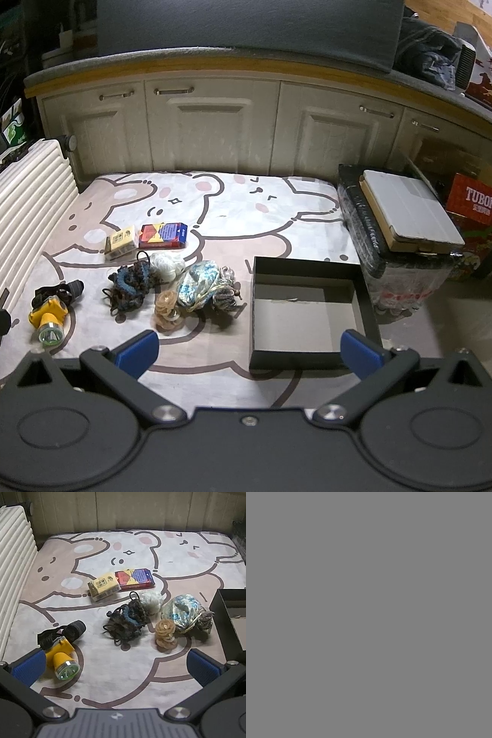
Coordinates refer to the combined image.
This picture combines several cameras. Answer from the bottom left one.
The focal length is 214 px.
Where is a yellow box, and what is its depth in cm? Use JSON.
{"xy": [104, 585], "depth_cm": 53.4}
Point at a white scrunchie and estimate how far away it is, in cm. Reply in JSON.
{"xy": [152, 599], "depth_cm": 48.3}
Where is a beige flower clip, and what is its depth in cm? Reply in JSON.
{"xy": [164, 630], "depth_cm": 44.2}
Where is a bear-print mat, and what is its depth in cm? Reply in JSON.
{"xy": [174, 552], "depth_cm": 68.1}
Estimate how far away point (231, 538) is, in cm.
75.5
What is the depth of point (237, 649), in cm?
37.7
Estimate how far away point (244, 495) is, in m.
0.641
